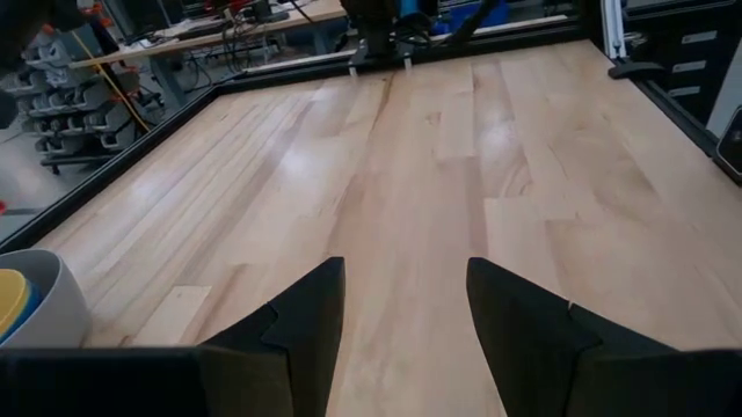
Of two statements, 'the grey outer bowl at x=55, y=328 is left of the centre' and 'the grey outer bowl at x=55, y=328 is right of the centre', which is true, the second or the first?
the first
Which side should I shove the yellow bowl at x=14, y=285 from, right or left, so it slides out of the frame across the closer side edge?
right
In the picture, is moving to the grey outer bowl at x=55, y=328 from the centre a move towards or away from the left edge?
towards
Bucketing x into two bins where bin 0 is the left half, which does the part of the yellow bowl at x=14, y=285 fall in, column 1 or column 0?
column 0
